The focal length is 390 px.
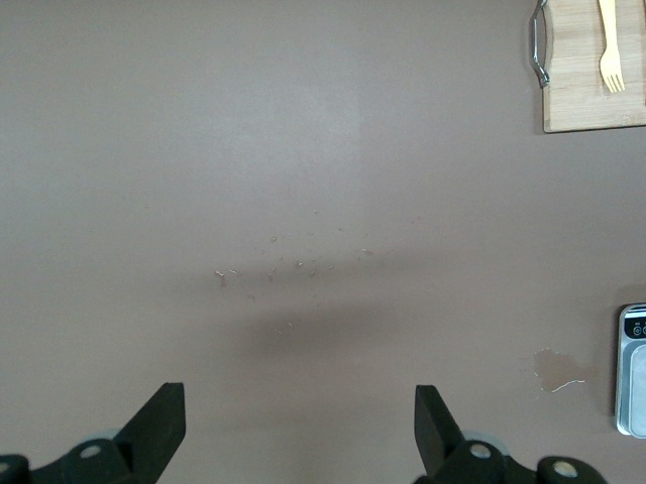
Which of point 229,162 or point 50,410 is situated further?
point 50,410

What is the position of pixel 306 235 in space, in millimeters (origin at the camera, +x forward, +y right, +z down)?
(535, -27, -15)

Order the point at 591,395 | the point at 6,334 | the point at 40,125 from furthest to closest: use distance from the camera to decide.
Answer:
the point at 591,395 > the point at 6,334 > the point at 40,125

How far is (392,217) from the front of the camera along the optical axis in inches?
21.18

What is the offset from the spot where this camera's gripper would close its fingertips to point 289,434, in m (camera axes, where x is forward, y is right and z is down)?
(0.412, -0.044, 0.216)

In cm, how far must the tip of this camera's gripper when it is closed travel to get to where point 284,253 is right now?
38.0

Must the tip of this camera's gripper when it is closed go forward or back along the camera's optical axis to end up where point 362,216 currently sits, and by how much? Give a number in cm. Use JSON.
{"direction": "forward", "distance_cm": 37.1}

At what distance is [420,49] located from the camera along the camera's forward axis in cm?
50.8

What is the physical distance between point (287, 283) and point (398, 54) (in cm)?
33.8

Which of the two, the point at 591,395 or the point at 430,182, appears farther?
the point at 591,395

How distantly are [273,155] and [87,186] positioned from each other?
0.247 metres

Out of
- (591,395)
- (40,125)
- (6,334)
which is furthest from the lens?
(591,395)

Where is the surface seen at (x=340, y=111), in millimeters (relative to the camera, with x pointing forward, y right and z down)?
(514, 19, -178)

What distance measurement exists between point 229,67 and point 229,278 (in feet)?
0.911

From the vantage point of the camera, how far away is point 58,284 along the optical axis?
52.7 cm

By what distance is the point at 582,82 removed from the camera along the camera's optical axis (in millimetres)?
514

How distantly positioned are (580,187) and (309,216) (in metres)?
0.384

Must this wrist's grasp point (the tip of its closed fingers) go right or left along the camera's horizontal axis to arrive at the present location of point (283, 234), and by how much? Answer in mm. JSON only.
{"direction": "left", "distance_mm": 48}

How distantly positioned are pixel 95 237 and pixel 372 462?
51.5 centimetres

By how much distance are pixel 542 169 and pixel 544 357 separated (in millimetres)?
277

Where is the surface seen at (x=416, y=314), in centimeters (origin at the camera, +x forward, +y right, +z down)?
(56.0, 12.9, 9.7)

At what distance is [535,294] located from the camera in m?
0.565

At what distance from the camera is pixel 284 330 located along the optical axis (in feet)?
1.814

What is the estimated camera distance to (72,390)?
21.65 inches

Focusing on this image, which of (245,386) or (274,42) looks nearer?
(274,42)

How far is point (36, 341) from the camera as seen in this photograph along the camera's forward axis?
1.762 ft

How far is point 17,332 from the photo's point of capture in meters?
0.534
